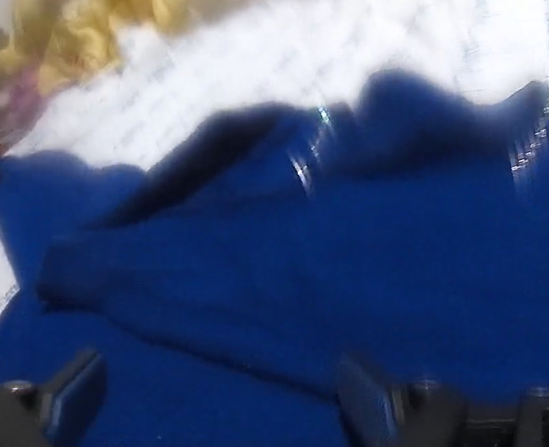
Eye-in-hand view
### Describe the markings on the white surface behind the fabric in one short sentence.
It has faint, blurry greyish markings scattered across it.

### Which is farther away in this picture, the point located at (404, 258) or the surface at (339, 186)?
The surface at (339, 186).

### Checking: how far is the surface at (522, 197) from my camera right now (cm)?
About 20.7 cm.

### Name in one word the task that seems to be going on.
Folding

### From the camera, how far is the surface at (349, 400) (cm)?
About 11.0 cm.

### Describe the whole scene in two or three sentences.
A large piece of blue fabric, apparently a garment, lies spread and partly folded over a white surface with faint markings. Crumpled yellow and pinkish material sits in the upper left corner. Dark gripper parts show along the bottom edge, and the image is somewhat blurry.

